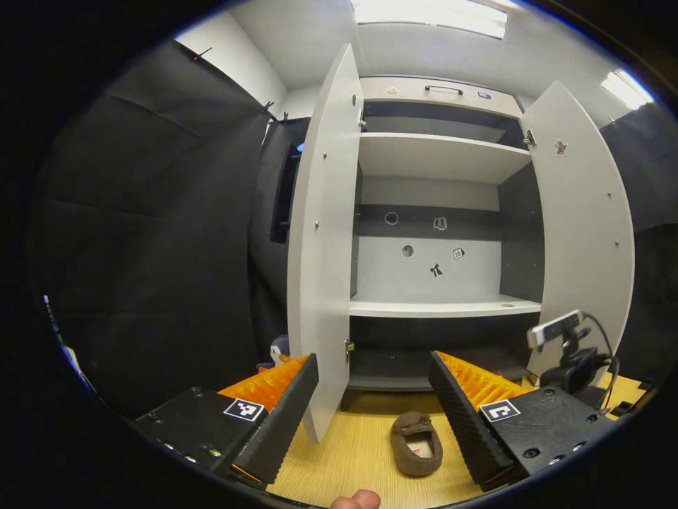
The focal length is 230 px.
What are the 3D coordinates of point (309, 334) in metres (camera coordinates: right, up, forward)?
(-0.035, -0.098, 0.235)

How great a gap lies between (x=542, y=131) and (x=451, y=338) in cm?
74.0

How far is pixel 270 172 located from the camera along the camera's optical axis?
3.009 feet

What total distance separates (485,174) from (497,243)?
0.862 feet

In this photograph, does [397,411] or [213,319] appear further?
[213,319]

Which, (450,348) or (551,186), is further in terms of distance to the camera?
(450,348)

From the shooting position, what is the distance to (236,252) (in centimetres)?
84.1

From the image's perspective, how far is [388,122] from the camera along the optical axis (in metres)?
0.579

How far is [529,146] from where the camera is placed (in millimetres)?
358

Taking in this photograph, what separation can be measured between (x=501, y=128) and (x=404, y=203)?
1.417 feet

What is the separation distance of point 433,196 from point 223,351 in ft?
3.275

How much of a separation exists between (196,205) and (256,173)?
36.4 centimetres

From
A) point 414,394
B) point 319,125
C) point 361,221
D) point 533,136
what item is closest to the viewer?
point 319,125

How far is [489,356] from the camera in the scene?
470mm

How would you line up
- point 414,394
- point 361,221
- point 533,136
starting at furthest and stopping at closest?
point 361,221
point 414,394
point 533,136

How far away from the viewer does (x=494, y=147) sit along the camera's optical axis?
1.247 feet

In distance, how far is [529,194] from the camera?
41.2 centimetres

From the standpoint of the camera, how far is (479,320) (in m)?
0.591

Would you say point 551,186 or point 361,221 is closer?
point 551,186

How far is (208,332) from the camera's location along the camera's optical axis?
0.691m

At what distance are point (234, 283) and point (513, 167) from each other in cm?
104.3

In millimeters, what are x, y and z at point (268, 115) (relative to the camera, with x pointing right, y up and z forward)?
(-424, 837, 966)

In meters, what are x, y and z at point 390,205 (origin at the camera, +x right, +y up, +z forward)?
(0.161, 0.178, 0.687)
